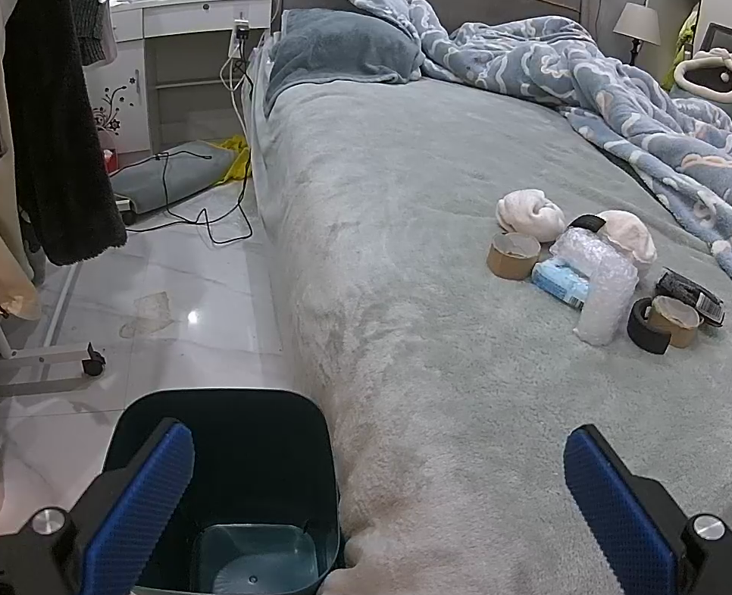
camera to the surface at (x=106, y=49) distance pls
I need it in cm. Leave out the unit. 90.9
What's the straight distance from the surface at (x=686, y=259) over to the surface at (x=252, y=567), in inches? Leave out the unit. 26.3
